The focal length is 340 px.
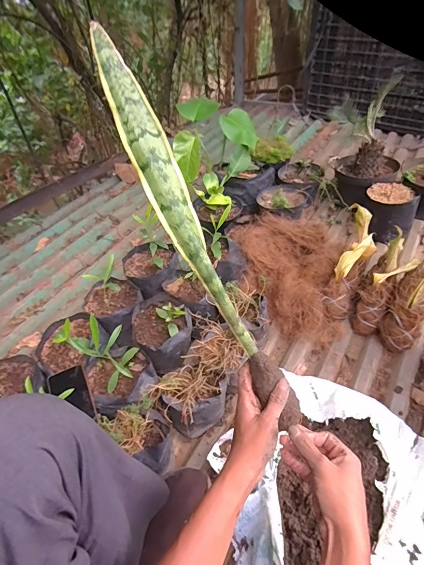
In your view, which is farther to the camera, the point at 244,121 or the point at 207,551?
the point at 244,121

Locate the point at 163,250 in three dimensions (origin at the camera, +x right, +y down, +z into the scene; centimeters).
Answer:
(-14.2, -9.4, 100.3)

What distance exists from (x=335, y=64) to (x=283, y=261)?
1375 mm

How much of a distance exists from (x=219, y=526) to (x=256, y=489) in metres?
0.288

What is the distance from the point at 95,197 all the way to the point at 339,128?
1286 millimetres

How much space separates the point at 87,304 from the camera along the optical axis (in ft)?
2.867

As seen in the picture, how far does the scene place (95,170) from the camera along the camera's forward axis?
1.604 m

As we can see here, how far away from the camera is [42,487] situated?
25.0cm

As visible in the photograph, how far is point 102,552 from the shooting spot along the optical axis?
1.148 ft

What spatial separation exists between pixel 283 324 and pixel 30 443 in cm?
72.7

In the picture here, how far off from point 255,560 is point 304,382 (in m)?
0.348

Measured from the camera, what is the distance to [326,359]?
0.850 metres

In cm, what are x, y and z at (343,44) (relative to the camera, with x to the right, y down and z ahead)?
(66.3, -120.2, 171.4)

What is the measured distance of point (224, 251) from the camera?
1.013 meters

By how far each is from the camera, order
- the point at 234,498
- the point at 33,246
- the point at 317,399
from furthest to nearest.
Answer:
the point at 33,246 → the point at 317,399 → the point at 234,498

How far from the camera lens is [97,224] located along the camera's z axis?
53.63 inches

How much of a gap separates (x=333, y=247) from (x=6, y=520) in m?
1.020

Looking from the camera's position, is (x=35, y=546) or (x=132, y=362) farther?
(x=132, y=362)

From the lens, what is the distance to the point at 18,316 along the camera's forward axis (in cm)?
103.5

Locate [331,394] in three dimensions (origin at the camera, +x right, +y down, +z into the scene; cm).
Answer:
(26.3, 24.7, 74.7)

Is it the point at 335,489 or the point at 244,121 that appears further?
the point at 244,121

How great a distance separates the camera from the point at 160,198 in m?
0.419

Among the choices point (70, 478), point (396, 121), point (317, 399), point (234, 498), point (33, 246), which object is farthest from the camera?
point (396, 121)
